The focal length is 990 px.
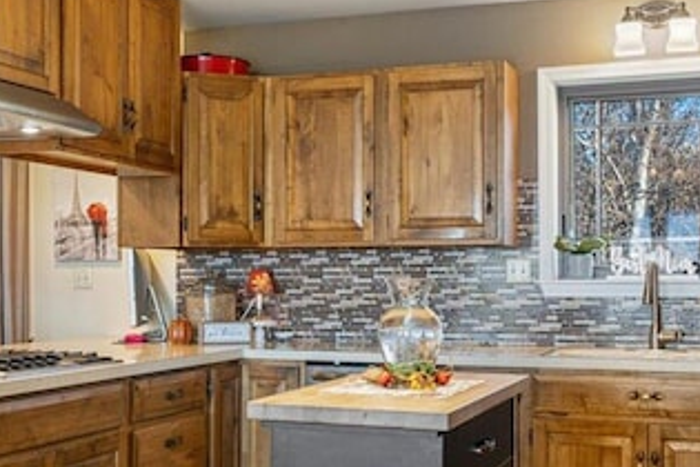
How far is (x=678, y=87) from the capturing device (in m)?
4.49

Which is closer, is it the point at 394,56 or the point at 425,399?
the point at 425,399

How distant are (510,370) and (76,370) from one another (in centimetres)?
172

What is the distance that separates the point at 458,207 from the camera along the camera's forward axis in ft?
14.3

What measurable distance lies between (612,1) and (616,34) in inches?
8.9

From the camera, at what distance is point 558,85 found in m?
4.60

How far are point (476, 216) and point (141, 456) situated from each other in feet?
5.75

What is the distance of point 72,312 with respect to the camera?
528 centimetres

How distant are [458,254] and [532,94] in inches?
31.4

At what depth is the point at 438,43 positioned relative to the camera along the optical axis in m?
4.77

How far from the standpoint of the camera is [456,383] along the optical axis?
2553 millimetres

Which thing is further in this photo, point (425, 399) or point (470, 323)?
point (470, 323)

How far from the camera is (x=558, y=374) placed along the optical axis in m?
3.86

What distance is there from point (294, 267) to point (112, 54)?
54.9 inches

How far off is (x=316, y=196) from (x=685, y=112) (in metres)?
1.69

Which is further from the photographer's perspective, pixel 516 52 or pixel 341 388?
pixel 516 52

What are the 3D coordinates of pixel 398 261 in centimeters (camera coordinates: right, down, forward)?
(23, 14, 474)

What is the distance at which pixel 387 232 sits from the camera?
14.6 feet

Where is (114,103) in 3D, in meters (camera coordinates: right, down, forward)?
(-0.97, -0.53, 4.11)

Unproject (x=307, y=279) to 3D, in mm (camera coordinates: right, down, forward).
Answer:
(-209, 227, 4888)

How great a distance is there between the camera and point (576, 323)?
4.46 metres
